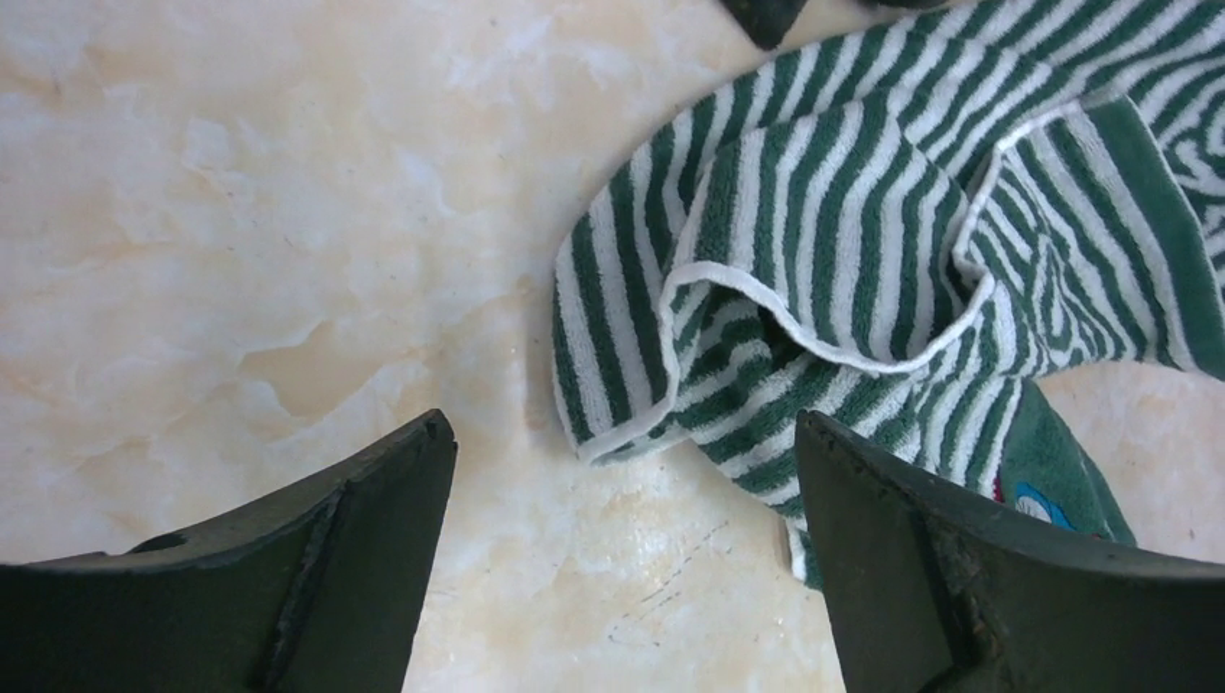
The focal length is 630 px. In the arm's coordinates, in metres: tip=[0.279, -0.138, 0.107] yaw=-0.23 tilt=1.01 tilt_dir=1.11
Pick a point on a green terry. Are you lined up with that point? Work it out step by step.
Green terry: pixel (912, 230)
Going straight down, the gripper lands at: (536, 419)
Offset right in the image ~ 0.133 m
Offset up in the image ~ 0.073 m
Image right, in the arm's axes = (cos(yaw), sin(yaw)) = (cos(-0.23), sin(-0.23)) = (0.974, -0.228)
Image up, in the arm's axes = (-sin(yaw), cos(yaw)) = (0.228, 0.974)
Move = offset right * image right + offset up * image up = 0.133 * (0.974, -0.228) + 0.073 * (0.228, 0.974) = (0.146, 0.041) m
Target = tip + move = (0.279, -0.138) + (0.146, 0.041) = (0.425, -0.097) m
Distance to move = sqrt(0.146**2 + 0.041**2) = 0.152 m
Lined up (within 0.02 m)? 0.152 >= 0.02, so no
